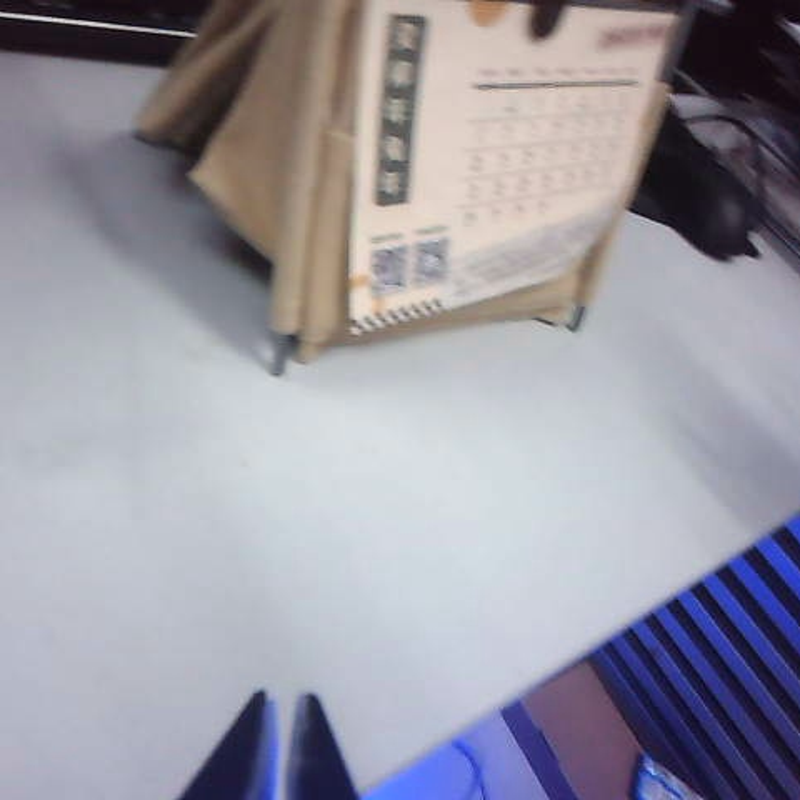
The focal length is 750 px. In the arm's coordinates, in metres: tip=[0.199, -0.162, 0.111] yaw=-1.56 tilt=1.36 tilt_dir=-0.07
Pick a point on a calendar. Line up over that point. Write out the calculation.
Calendar: pixel (429, 167)
Where the gripper would land: below the picture
Gap right in the picture ≈ 0.037 m
Gap up in the picture ≈ 0.203 m
Picture right, in the arm's axes = (cos(yaw), sin(yaw)) = (cos(-1.56), sin(-1.56)) = (0.011, -1.000)
Picture up, in the arm's axes = (-sin(yaw), cos(yaw)) = (1.000, 0.011)
Move = gap right × picture right + gap up × picture up = 0.037 × (0.011, -1.000) + 0.203 × (1.000, 0.011) = (0.203, -0.035) m
Target = tip + move = (0.199, -0.162) + (0.203, -0.035) = (0.402, -0.197) m
Length of the move = √(0.203² + (-0.035)²) = 0.206 m
Lined up before moving (within 0.02 m)? 0.206 ≥ 0.02, so no
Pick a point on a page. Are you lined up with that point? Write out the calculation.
Page: pixel (504, 167)
Where the gripper would land: below the picture
Gap right in the picture ≈ 0.069 m
Gap up in the picture ≈ 0.228 m
Picture right, in the arm's axes = (cos(yaw), sin(yaw)) = (cos(-1.56), sin(-1.56)) = (0.011, -1.000)
Picture up, in the arm's axes = (-sin(yaw), cos(yaw)) = (1.000, 0.011)
Move = gap right × picture right + gap up × picture up = 0.069 × (0.011, -1.000) + 0.228 × (1.000, 0.011) = (0.229, -0.066) m
Target = tip + move = (0.199, -0.162) + (0.229, -0.066) = (0.428, -0.228) m
Length of the move = √(0.229² + (-0.066)²) = 0.238 m
Lined up (within 0.02 m)? 0.238 ≥ 0.02, so no
